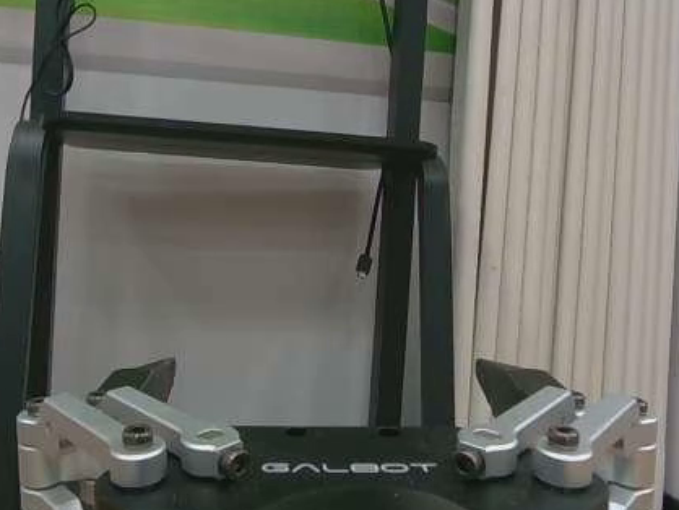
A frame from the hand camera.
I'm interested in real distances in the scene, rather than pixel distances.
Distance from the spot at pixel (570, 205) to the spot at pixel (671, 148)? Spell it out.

twenty centimetres

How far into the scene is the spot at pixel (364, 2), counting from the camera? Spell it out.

one hundred four centimetres

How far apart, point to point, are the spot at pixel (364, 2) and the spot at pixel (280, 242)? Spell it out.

forty-two centimetres

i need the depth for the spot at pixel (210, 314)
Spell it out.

one hundred three centimetres

